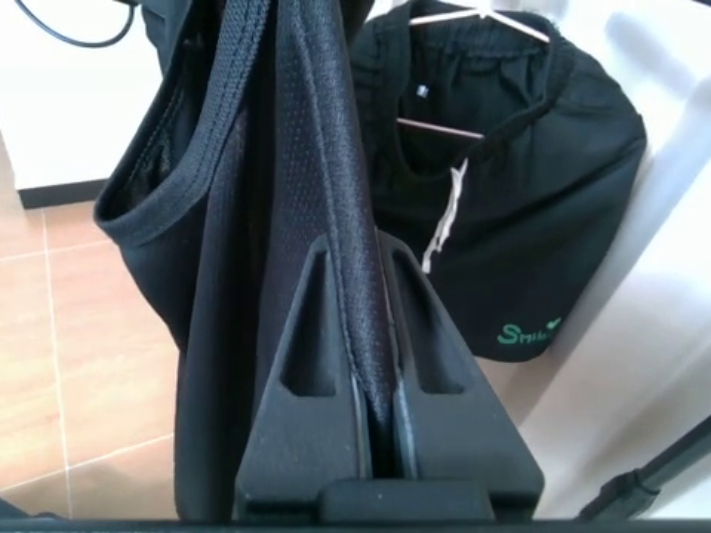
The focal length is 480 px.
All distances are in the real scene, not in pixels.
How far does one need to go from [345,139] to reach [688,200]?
0.60 metres

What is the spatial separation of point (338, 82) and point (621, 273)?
2.124ft

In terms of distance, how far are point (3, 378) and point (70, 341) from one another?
186 millimetres

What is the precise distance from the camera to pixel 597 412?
2.472ft

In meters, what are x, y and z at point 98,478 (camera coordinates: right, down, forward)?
(-0.609, 0.503, 1.074)

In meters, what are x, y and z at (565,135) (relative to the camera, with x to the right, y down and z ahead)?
(0.251, -0.159, 0.589)

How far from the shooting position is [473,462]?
3.12 inches

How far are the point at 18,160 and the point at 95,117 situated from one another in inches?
13.14

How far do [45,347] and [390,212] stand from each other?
118.2cm

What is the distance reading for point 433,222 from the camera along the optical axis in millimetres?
614

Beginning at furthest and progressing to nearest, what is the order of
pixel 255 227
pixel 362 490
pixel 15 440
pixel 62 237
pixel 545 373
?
pixel 62 237
pixel 15 440
pixel 545 373
pixel 255 227
pixel 362 490

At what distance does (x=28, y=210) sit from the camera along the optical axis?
5.544ft

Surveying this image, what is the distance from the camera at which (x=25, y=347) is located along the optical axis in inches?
50.06

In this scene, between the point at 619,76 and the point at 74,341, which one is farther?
the point at 74,341

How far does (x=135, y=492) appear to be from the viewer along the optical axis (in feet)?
3.52

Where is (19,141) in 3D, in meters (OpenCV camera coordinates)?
(-1.259, -0.471, 1.677)

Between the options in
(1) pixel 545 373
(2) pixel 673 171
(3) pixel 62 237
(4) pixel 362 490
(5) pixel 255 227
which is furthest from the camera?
(3) pixel 62 237

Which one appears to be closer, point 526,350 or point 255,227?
point 255,227

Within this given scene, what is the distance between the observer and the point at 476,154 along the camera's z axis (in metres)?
0.55

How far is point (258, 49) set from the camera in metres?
0.13

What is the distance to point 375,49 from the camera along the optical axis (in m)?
0.58
